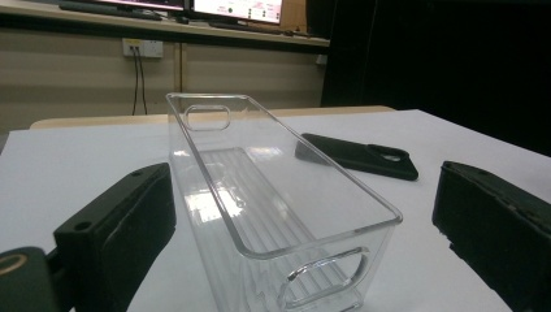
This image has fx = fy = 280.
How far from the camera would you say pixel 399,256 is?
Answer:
Around 236 mm.
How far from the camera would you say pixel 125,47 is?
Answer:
Around 1267 mm.
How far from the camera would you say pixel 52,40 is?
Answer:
Around 1140 mm.
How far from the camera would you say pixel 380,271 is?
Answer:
Around 219 mm.
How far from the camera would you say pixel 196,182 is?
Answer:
Around 201 mm.
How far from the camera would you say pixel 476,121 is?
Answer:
Around 1132 mm.
